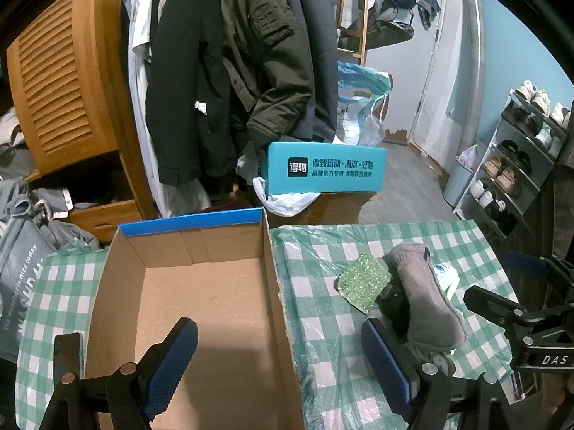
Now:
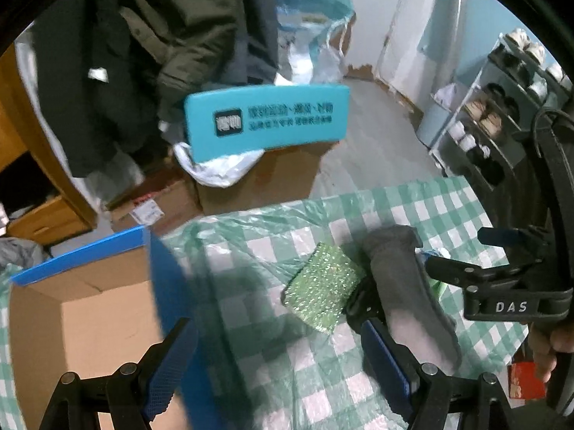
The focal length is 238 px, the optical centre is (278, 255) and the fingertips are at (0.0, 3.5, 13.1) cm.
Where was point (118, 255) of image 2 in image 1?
[233, 226]
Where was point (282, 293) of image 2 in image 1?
[334, 281]
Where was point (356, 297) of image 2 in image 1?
[386, 289]
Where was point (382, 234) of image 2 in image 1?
[405, 247]
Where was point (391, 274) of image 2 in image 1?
[411, 271]
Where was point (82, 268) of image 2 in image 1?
[195, 232]
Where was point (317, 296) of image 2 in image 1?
[359, 286]
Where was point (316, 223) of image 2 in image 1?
[360, 241]
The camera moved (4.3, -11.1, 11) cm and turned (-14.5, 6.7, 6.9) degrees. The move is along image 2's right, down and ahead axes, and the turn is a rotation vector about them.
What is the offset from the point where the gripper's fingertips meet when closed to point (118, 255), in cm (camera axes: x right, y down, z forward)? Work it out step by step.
Same point in image 1: (233, 226)
Lens distortion: noticeable, but triangulation still works here
Corrected for the turn = (233, 226) rotated by (14.5, -6.7, -6.9) degrees = (192, 168)
Parallax in y = 168 - 255 = -87 px
Pixels from centre = 168 - 255 = -87 px
Depth = (focal length * move down - pixels from centre * move ahead) / parallax = (238 * (-11.1) - (-87) * 11) / (-87) = (-2641.8 - (-957)) / (-87) = -1684.8 / (-87) = 19.4 cm
Right of the camera: about -15.6 cm
Down from the camera: about 0.0 cm
From the fingertips = (right, down, depth) - fingertips = (-15.6, 0.0, 19.4) - (0.0, 3.5, 13.1) = (-15.6, -3.5, 6.3) cm
Between the fingers? no
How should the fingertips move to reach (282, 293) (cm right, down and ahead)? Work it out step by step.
Same point in image 1: (334, 281)
Lens distortion: small
Corrected for the turn = (334, 281) rotated by (14.5, -6.7, -6.9) degrees = (305, 215)
Parallax in y = 215 - 293 = -78 px
Pixels from centre = 215 - 255 = -40 px
Depth = (focal length * move down - pixels from centre * move ahead) / parallax = (238 * (-11.1) - (-40) * 11) / (-78) = (-2641.8 - (-440)) / (-78) = -2201.8 / (-78) = 28.2 cm
Right of the camera = (x - centre x) * depth / focal length = (282 - 278) * 28.2 / 238 = 0.5 cm
Down from the camera = (y - centre y) * depth / focal length = (293 - 255) * 28.2 / 238 = 4.5 cm
From the fingertips = (right, down, depth) - fingertips = (0.5, 4.5, 28.2) - (0.0, 3.5, 13.1) = (0.5, 1.0, 15.1) cm
Between the fingers? no
